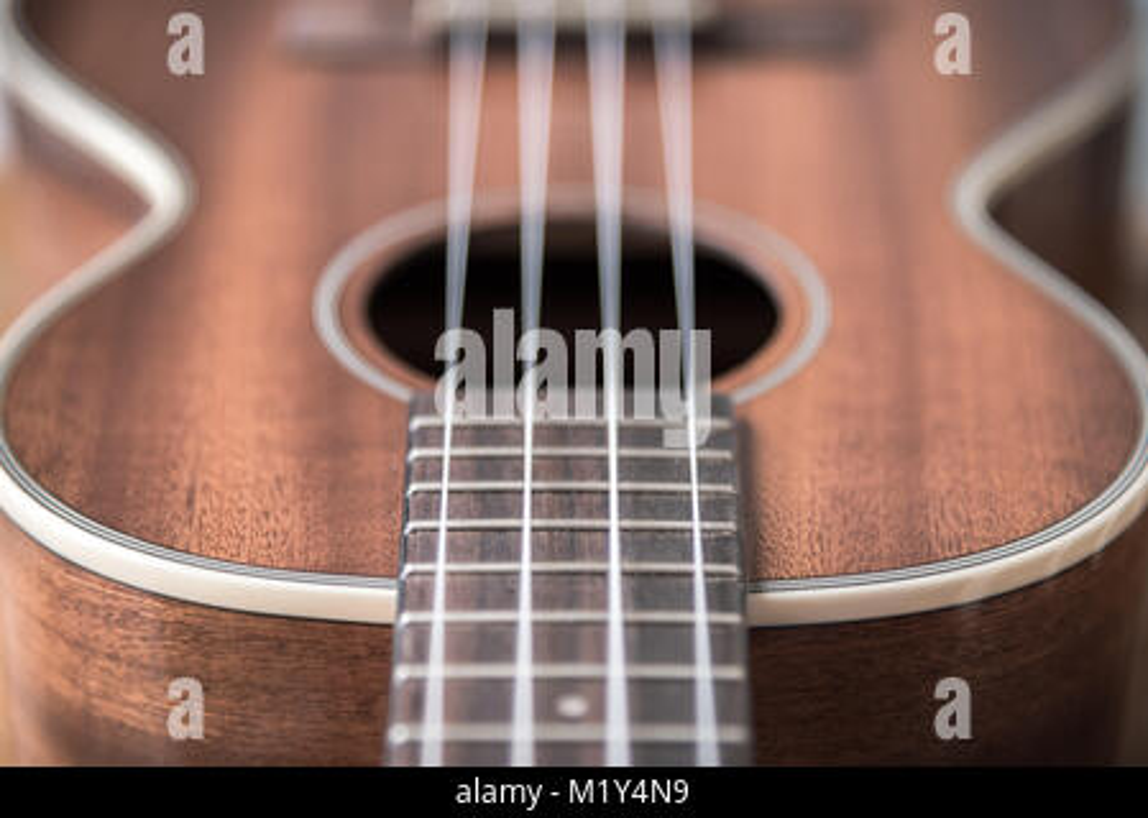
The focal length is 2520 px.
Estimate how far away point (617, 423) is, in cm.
34.0
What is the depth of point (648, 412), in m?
0.344
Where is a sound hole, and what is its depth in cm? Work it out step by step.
Location: (571, 292)
Endpoints: (372, 292), (775, 302)
Size in the image = sqrt((775 - 372)^2 + (302 - 292)^2) = 403 px
Real size ≈ 6.5 cm
Distance from the camera = focal length * real size / size in the image = 2520 * 6.5 / 403 = 40.6 cm
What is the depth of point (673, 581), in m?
0.317
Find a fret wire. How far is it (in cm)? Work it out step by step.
Location: (563, 732)
Endpoints: (389, 732), (747, 734)
Size in the image = sqrt((747 - 389)^2 + (734 - 732)^2) = 358 px
Real size ≈ 4.2 cm
Distance from the camera = focal length * real size / size in the image = 2520 * 4.2 / 358 = 29.6 cm
